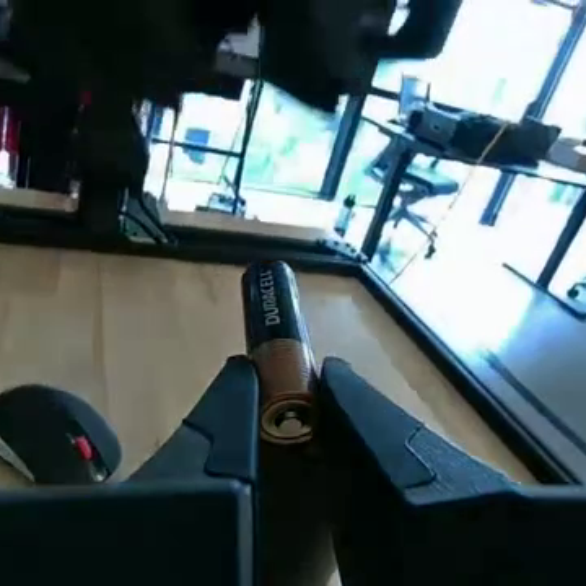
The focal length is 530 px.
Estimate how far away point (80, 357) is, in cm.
46.2
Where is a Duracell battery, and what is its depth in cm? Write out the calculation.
Location: (274, 324)
Endpoints: (251, 357), (309, 347)
Size in pixels = sqrt((309 - 251)^2 + (357 - 347)^2) = 59 px
Real size ≈ 1.2 cm
Distance = focal length * real size / size in pixels = 530 * 1.2 / 59 = 10.8 cm
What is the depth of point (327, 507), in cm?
9.3
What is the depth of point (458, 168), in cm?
341.4
